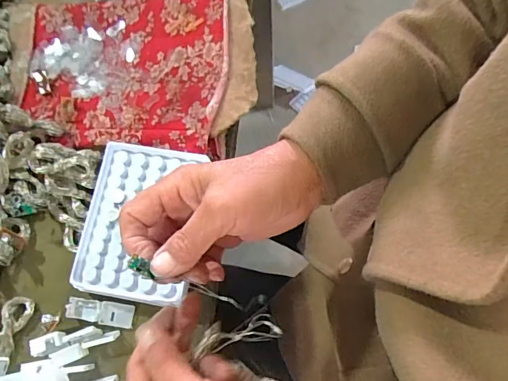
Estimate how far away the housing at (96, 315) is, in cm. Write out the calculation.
Edges: (65, 307), (133, 318)
Actual size ≈ 5.8 cm
Size in pixels = √((133 − 65)² + (318 − 307)²) = 69 px
Focal length ≈ 420 px
Distance = focal length × actual size / size in pixels = 420 × 5.8 / 69 = 35.3 cm
